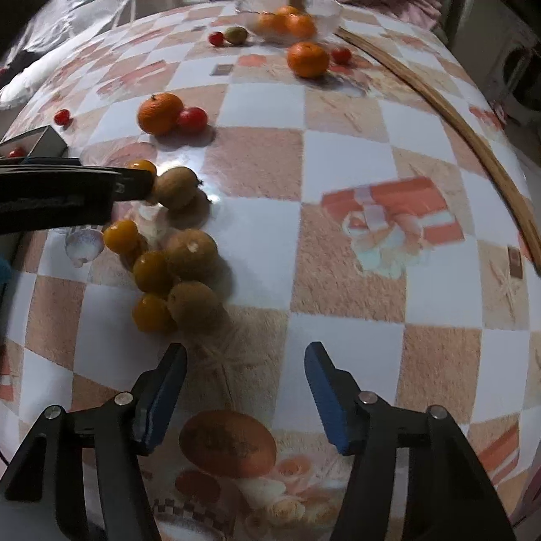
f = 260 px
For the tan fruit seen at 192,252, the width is 0.025 metres.
